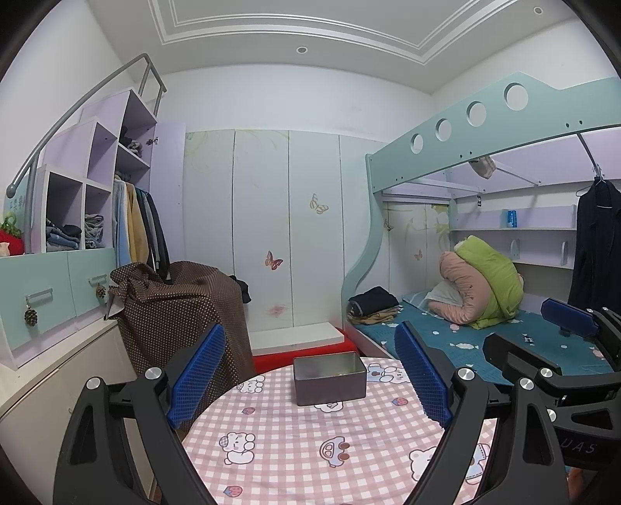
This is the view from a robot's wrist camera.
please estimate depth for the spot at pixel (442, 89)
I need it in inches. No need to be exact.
Depth: 72 inches.
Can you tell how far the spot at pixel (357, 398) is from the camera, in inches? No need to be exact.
It's 17 inches away.
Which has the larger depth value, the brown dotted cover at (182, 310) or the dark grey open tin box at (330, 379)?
Probably the brown dotted cover.
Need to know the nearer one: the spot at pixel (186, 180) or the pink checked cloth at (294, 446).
The pink checked cloth at (294, 446), it seems.
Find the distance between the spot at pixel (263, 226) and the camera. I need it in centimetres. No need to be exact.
About 165 centimetres.
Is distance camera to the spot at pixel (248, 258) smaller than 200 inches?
Yes
